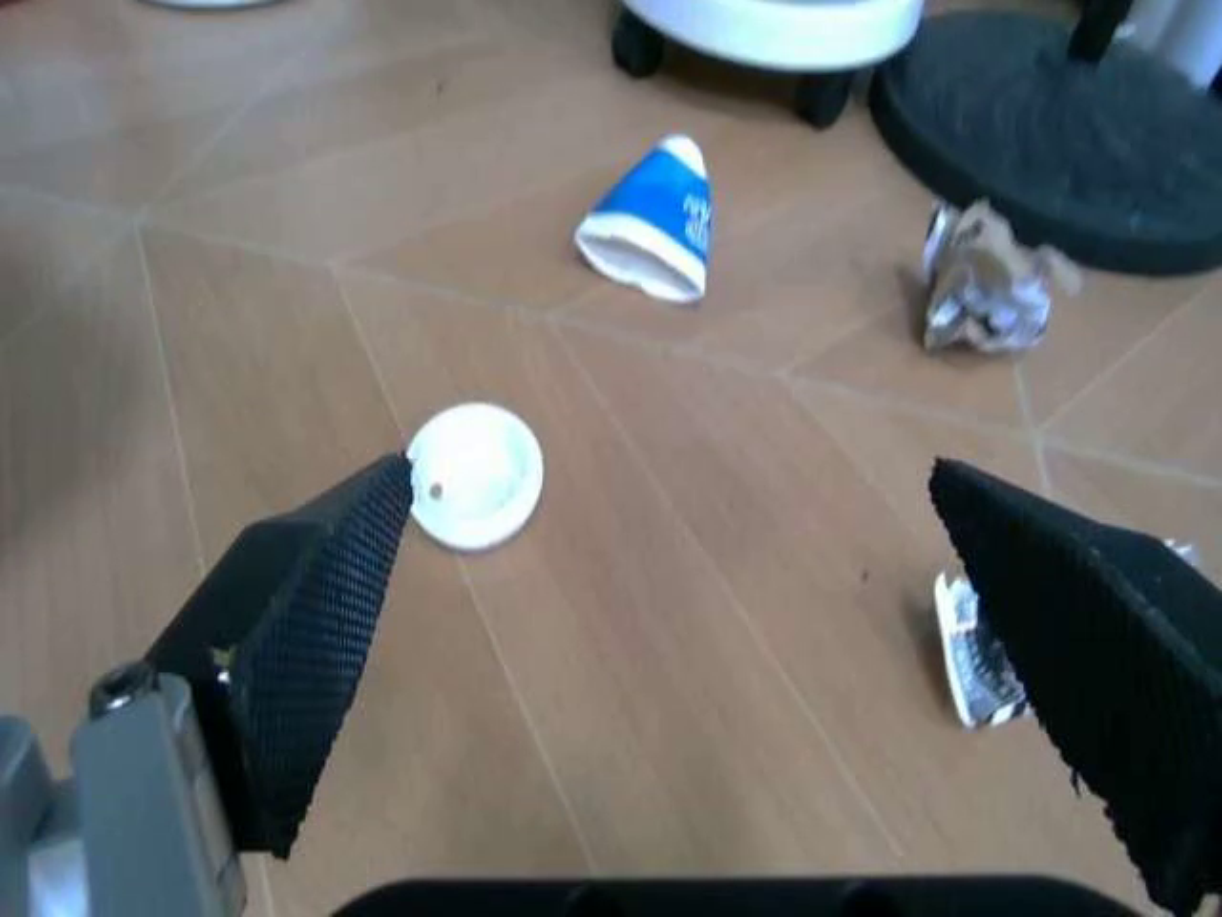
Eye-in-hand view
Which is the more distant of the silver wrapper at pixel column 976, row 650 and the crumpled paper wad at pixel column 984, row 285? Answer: the crumpled paper wad
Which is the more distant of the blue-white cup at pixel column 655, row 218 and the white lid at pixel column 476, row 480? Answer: the blue-white cup
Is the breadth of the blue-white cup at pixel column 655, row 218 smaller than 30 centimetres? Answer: yep
